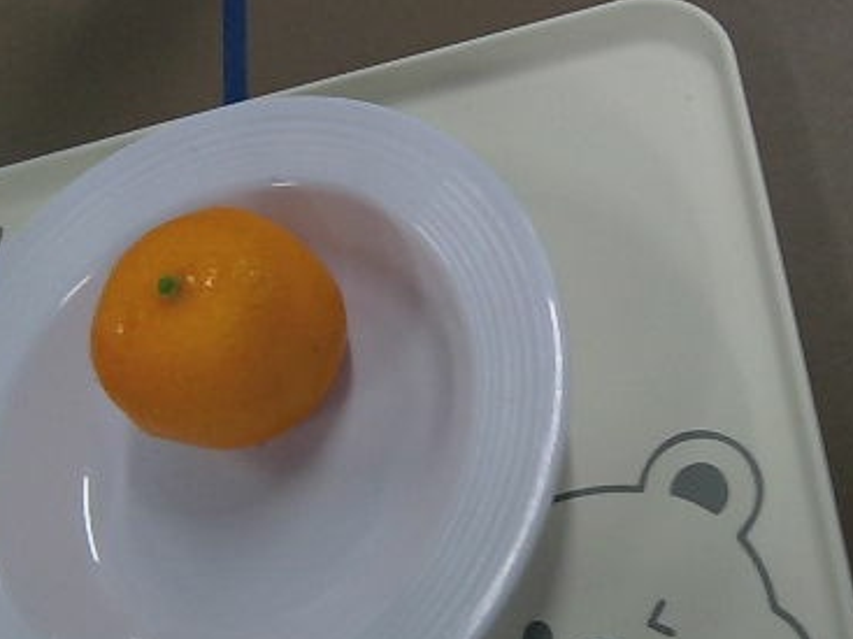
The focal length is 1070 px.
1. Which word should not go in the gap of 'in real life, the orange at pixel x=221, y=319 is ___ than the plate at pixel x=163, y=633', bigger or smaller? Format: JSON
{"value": "bigger"}
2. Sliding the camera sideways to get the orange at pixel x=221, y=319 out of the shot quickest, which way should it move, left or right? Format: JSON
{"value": "right"}
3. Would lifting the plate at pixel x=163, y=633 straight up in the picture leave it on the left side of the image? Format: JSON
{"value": "yes"}
